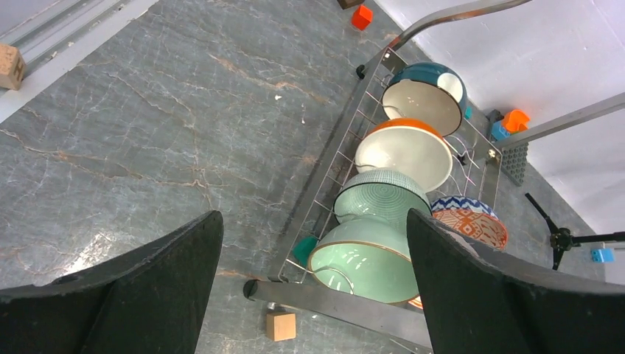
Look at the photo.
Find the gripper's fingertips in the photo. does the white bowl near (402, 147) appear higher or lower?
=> higher
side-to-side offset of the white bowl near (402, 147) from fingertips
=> 10.8 cm to the right
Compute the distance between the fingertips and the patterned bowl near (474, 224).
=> 31.9 cm
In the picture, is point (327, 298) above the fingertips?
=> no
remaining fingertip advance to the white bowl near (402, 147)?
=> 19.4 cm
